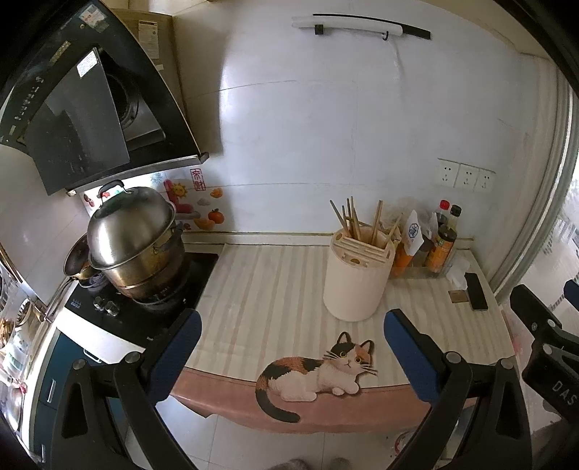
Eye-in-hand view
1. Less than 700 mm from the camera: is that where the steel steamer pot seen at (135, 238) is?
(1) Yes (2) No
(1)
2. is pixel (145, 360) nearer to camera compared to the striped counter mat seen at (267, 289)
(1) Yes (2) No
(1)
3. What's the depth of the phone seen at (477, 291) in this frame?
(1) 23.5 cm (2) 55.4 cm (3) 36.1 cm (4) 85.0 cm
(2)
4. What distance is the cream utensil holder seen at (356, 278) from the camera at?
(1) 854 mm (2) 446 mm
(2)
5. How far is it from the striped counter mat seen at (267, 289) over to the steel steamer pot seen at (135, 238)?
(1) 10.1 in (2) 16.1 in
(2)
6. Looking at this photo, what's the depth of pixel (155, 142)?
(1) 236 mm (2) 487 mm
(2)
